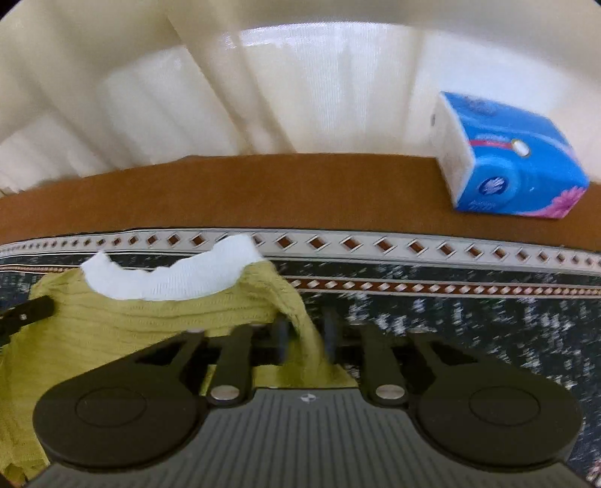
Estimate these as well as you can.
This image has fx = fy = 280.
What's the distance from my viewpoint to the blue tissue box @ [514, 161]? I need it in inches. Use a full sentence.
The distance between the lens and the blue tissue box @ [514, 161] is 5.8 inches.

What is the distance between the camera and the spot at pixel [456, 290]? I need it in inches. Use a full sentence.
The camera is separated from the spot at pixel [456, 290] by 6.4 inches.

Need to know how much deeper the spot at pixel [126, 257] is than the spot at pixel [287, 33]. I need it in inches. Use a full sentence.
Taking the spot at pixel [287, 33] as the reference, the spot at pixel [126, 257] is farther away by 1.8 inches.

